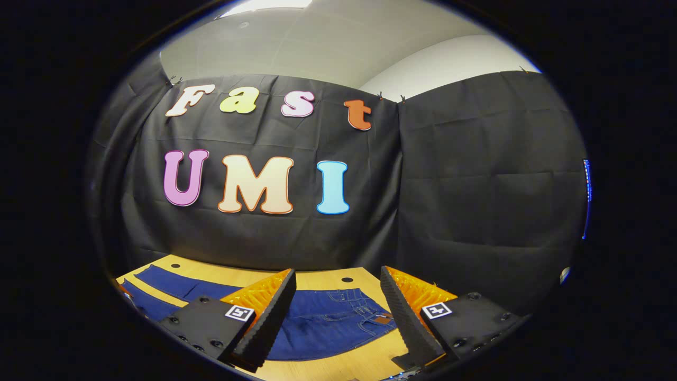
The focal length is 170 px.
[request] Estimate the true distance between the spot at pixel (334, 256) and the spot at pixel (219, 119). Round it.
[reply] 39 inches.
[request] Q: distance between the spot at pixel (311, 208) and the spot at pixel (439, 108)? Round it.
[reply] 39 inches.
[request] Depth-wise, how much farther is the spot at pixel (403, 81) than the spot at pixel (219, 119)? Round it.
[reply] 25 inches.
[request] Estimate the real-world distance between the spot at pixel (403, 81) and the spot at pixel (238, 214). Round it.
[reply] 71 inches.
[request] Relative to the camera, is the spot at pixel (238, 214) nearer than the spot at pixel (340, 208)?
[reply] Yes.
